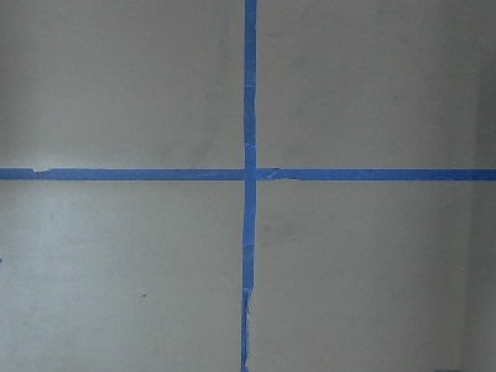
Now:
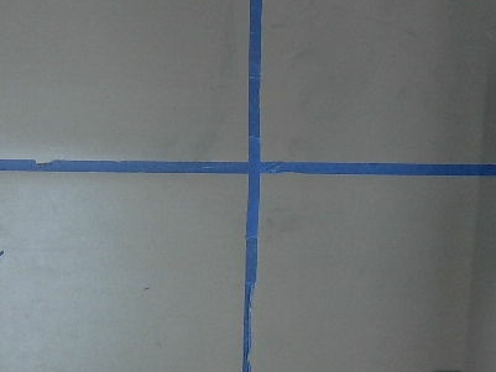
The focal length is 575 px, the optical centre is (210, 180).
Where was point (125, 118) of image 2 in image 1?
[122, 126]
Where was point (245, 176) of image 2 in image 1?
[241, 183]
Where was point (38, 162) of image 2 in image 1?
[36, 171]
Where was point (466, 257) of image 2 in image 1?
[461, 262]
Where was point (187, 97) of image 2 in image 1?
[183, 105]
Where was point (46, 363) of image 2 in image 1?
[44, 371]
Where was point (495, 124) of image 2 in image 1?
[488, 129]
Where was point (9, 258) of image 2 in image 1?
[7, 267]
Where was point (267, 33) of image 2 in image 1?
[262, 42]
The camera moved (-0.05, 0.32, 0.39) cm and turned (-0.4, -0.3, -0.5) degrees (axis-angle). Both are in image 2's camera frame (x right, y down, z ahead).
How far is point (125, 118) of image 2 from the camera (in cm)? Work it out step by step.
In image 1: (122, 126)
Lens distortion: small
With the camera's turn undone = (122, 126) rotated by (0.4, 0.3, 0.5) degrees = (126, 121)
Parallax in y = 121 − 118 = 3 px, too small to triangulate
Depth ≈ 49.9 cm
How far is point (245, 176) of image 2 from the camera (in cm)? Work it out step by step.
In image 1: (241, 183)
Lens distortion: small
With the camera's turn undone = (241, 183) rotated by (0.4, 0.3, 0.5) degrees = (244, 179)
Parallax in y = 179 − 176 = 3 px, too small to triangulate
Depth ≈ 50.2 cm
